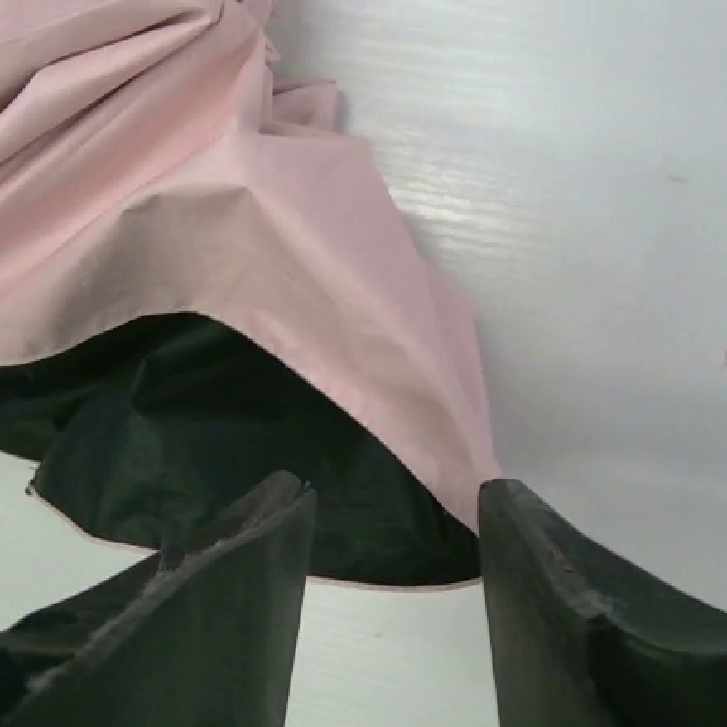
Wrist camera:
What's the fingertip-to-target distance if the target is the fabric at 27,173? Reply in plain English. Distance from the fingertips to the fabric at 27,173: 12.5 centimeters.
